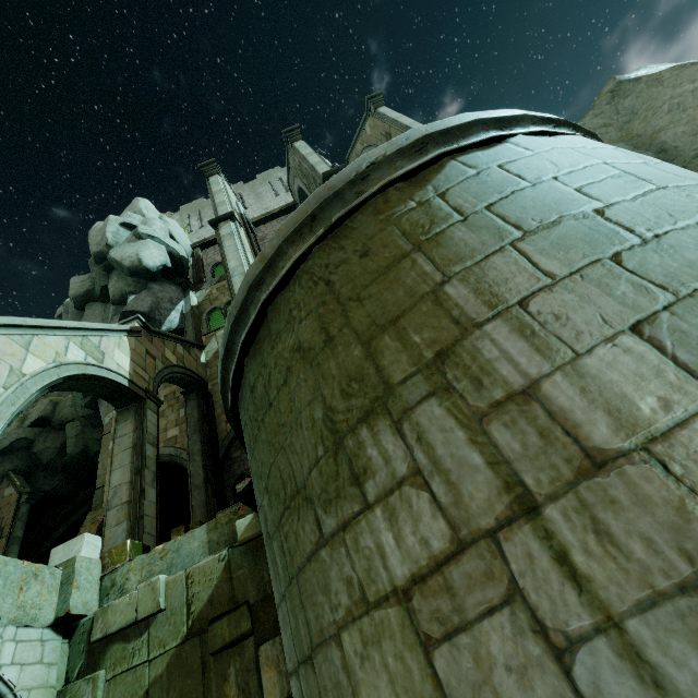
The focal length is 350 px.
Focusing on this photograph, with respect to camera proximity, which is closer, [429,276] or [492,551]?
[492,551]

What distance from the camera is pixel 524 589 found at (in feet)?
3.97

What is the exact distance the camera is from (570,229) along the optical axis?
1.91 metres

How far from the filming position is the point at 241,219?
53.3ft

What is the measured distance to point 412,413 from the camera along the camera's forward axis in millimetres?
1738

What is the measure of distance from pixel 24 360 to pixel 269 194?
85.2ft

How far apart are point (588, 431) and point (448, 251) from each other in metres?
1.24

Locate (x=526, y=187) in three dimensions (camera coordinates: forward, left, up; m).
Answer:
(2.25, -1.14, 1.05)

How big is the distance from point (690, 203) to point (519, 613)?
2.25 meters

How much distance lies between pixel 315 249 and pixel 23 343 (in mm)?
6989

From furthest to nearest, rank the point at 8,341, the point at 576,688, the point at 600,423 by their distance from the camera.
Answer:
the point at 8,341
the point at 600,423
the point at 576,688

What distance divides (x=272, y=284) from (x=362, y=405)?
1590 mm

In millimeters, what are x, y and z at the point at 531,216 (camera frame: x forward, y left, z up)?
(2057, -1077, 781)

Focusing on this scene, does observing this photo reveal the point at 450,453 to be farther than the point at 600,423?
Yes

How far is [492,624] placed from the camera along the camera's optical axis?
1.25 metres

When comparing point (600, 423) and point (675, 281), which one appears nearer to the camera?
point (600, 423)

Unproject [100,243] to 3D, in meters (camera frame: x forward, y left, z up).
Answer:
(18.31, 13.02, 5.52)

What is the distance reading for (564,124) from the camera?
10.5 feet

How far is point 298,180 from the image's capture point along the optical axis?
18.5 metres

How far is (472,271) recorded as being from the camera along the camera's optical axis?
196 cm

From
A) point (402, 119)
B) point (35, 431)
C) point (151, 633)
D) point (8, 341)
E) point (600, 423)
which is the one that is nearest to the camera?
point (600, 423)

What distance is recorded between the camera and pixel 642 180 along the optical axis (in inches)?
84.5

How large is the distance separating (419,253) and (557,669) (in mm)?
1977
